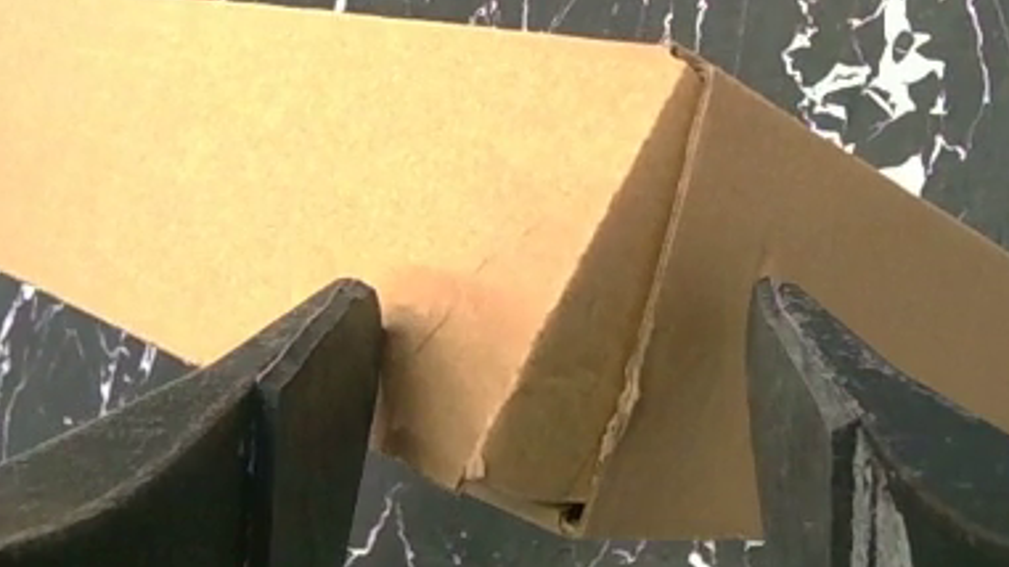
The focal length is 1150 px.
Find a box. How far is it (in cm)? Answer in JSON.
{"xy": [189, 157], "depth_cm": 19.5}
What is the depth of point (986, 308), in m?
0.234
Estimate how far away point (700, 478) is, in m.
0.163
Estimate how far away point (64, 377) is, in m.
0.538
